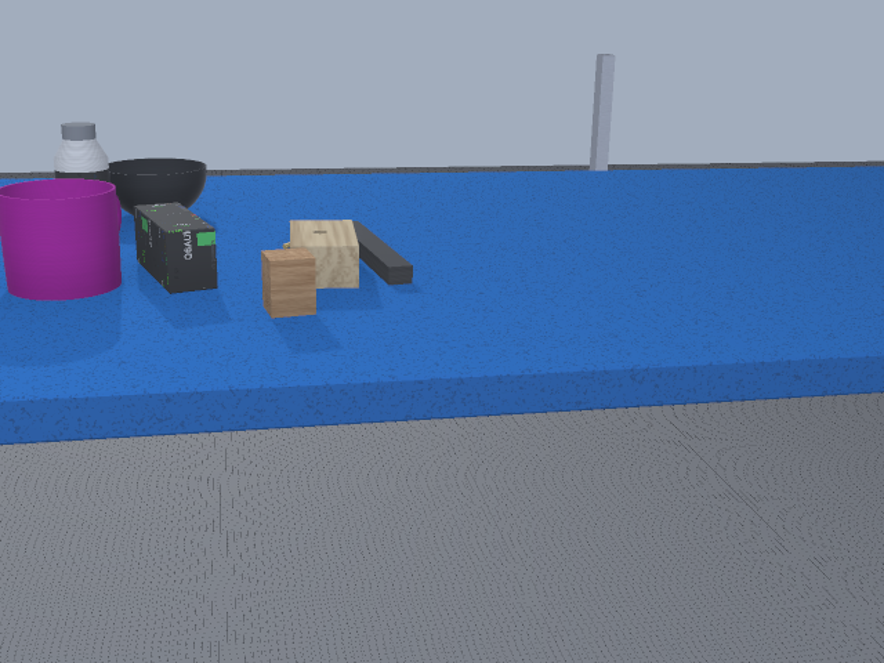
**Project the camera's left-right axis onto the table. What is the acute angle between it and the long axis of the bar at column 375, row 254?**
about 71 deg

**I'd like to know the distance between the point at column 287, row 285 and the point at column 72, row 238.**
about 16.9 cm

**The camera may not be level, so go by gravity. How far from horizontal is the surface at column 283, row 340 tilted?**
about 0 deg

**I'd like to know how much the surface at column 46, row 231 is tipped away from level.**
about 90 deg

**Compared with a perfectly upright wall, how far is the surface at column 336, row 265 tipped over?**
about 0 deg

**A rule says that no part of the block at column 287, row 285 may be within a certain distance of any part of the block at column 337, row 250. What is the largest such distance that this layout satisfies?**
about 3.8 cm

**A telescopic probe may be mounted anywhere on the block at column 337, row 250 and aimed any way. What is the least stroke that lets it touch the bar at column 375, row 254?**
about 0.6 cm

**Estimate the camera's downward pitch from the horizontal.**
about 18 deg

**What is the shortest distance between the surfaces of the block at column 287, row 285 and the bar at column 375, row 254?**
about 7.9 cm

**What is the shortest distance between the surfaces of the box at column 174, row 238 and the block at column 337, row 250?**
about 5.7 cm

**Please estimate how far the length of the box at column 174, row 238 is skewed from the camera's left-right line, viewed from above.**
about 62 deg

